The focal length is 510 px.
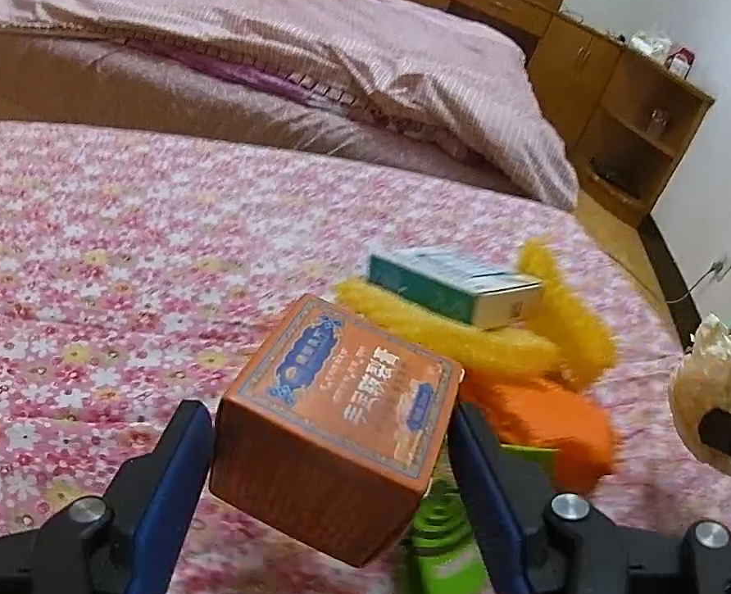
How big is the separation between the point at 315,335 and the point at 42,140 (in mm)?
310

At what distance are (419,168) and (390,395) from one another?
0.722 m

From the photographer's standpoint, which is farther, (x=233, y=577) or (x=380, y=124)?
(x=380, y=124)

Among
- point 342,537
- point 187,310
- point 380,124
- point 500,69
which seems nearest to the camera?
point 342,537

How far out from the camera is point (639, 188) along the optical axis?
2442 mm

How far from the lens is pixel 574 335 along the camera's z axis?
236 millimetres

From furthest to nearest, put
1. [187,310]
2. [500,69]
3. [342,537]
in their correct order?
[500,69] > [187,310] > [342,537]

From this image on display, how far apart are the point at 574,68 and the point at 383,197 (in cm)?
278.8

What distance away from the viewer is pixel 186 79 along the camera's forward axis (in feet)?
2.617

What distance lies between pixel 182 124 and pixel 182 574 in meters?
0.818

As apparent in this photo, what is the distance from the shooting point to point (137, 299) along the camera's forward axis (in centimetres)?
22.6

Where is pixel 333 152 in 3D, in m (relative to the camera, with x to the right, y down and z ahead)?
(-0.052, -0.236, 0.800)

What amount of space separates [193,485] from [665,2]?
146.39 inches

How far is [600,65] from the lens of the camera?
7.982ft

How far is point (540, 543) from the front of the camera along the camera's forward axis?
7.2 centimetres

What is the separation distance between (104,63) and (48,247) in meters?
0.777

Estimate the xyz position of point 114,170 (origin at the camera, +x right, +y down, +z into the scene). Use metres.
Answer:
(-0.166, -0.084, 0.298)

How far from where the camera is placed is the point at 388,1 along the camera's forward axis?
192.8cm

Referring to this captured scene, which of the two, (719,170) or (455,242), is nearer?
(455,242)

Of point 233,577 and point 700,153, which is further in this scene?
point 700,153

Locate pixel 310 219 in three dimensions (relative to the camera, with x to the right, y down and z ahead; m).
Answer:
(-0.036, -0.050, 0.327)

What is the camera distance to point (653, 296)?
1.830 m

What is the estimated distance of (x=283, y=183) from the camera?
0.351 metres
